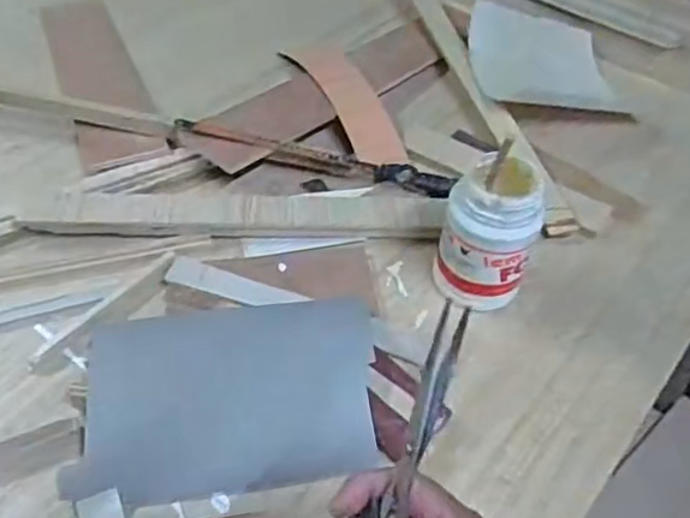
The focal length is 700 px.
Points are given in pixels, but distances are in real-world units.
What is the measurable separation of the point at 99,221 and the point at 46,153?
15.1cm

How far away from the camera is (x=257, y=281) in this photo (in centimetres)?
63.7

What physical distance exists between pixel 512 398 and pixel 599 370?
85 millimetres

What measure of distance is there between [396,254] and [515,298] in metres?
0.118

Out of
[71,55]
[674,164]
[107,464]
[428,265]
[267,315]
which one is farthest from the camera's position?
[71,55]

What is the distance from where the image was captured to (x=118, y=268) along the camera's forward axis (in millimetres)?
637

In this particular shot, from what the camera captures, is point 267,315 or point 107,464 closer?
point 107,464

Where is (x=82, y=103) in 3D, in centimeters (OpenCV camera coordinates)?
(-28.9, -17.0, 75.4)

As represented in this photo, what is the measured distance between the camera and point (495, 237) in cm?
57.6

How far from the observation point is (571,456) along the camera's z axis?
55.9cm

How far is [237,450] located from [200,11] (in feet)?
2.139

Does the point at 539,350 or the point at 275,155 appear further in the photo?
the point at 275,155

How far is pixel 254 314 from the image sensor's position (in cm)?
59.4

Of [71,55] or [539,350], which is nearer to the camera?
[539,350]

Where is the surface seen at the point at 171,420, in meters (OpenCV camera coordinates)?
(-0.134, 0.124, 0.534)

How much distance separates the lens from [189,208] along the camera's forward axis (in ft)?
2.185

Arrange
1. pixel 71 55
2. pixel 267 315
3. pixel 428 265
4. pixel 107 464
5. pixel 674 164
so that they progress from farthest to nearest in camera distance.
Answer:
1. pixel 71 55
2. pixel 674 164
3. pixel 428 265
4. pixel 267 315
5. pixel 107 464

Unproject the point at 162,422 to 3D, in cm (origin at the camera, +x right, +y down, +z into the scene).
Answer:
(-14.0, 12.5, 53.2)

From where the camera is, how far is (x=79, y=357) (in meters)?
0.575

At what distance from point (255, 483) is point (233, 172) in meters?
0.308

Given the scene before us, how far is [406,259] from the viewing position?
684 millimetres

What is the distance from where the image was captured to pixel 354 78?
32.12 inches

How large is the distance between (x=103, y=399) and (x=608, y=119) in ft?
2.089
